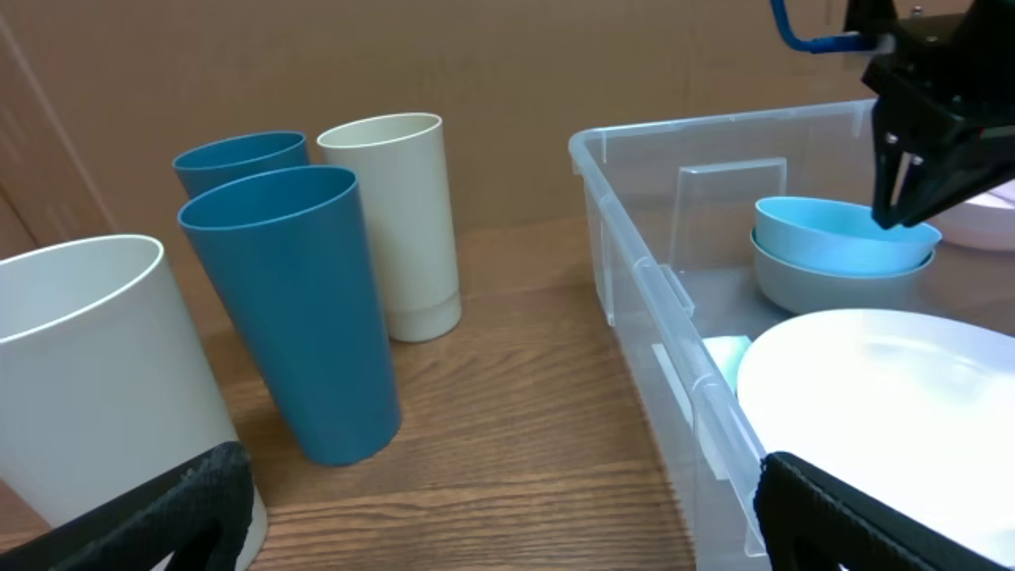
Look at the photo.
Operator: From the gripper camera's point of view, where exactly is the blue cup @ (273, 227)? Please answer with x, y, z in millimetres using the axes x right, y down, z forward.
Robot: (-106, -27, 231)
